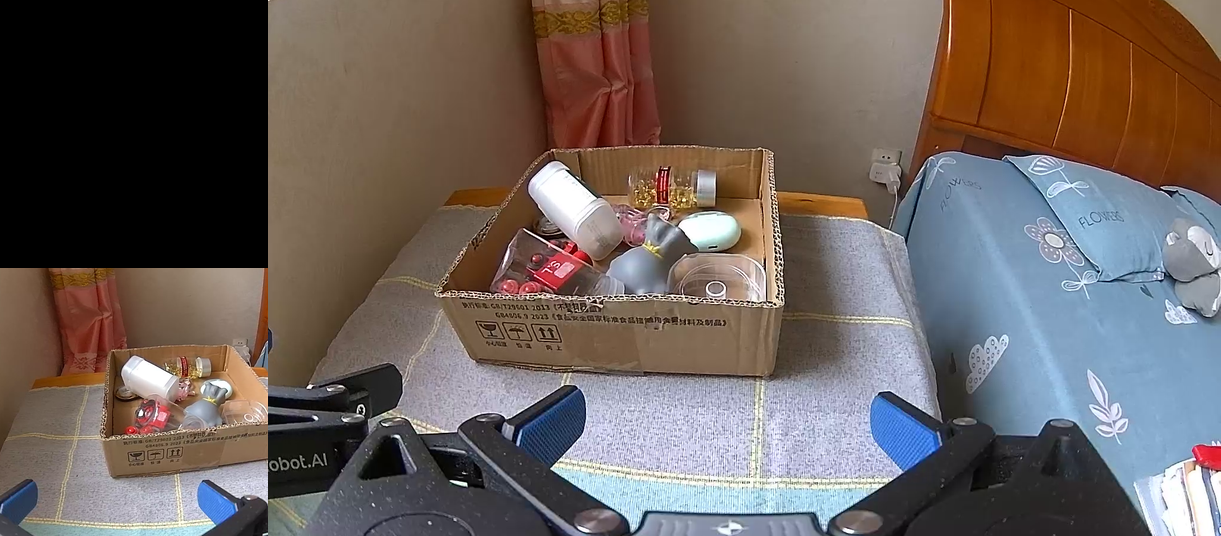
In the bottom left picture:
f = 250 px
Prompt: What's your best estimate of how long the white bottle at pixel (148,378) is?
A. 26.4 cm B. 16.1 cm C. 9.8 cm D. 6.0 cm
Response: C

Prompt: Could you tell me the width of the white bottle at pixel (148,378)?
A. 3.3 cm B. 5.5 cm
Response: B

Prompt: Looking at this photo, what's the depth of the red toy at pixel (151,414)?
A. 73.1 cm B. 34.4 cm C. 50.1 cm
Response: B

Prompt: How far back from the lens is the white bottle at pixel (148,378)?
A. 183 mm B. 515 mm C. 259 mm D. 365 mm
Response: D

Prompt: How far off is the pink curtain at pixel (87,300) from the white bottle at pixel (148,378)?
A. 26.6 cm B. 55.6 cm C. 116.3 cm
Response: B

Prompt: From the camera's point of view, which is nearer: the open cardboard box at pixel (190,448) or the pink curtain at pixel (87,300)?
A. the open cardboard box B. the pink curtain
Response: A

